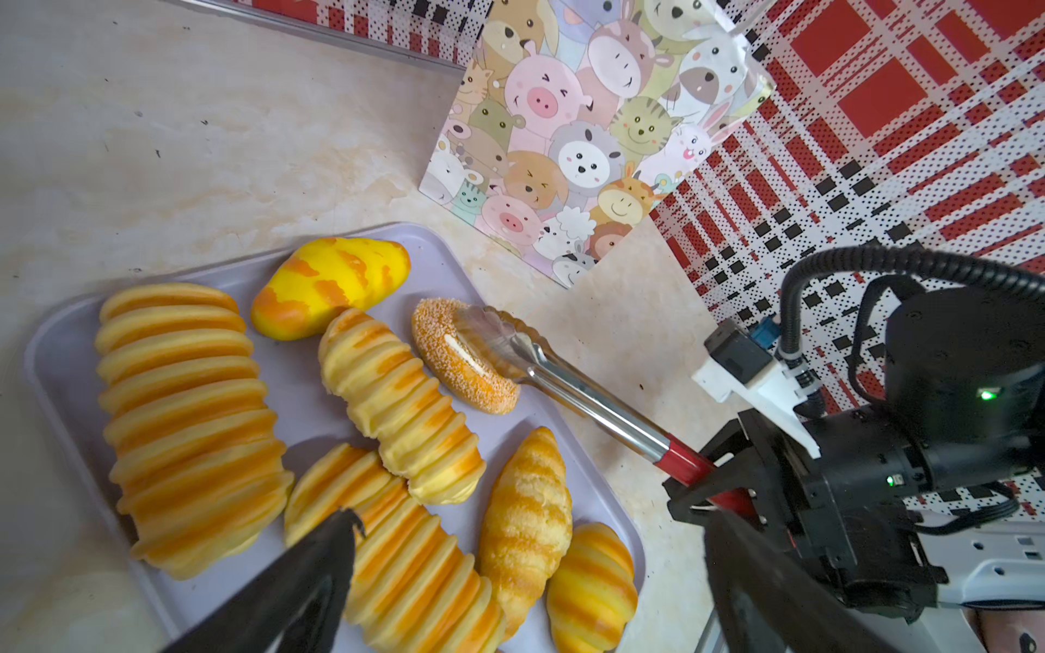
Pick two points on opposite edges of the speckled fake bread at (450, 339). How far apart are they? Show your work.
Real size ≈ 10.4 cm
Endpoints: (426, 298), (495, 414)
Size in pixels = √((495 - 426)² + (414 - 298)²) = 135 px
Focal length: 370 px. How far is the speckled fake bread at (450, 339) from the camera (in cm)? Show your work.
Distance = focal length · real size / size in pixels = 370 · 10.4 / 135 = 28.5 cm
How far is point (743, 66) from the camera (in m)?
0.27
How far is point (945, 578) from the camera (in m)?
0.32
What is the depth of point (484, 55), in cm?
28.4
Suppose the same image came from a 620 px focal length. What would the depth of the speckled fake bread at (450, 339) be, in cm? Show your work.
Distance = focal length · real size / size in pixels = 620 · 10.4 / 135 = 47.8 cm
